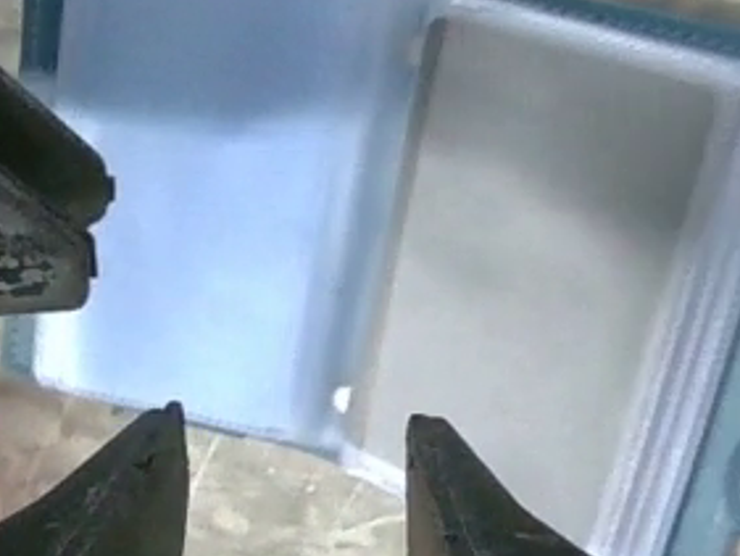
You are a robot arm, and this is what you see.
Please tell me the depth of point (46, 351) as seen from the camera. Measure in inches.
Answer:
9.1
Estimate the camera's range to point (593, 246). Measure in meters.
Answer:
0.195
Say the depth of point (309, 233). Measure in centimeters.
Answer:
22.2
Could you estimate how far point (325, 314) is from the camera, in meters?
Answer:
0.226
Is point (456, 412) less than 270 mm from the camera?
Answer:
yes
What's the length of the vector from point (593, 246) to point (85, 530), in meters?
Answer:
0.118
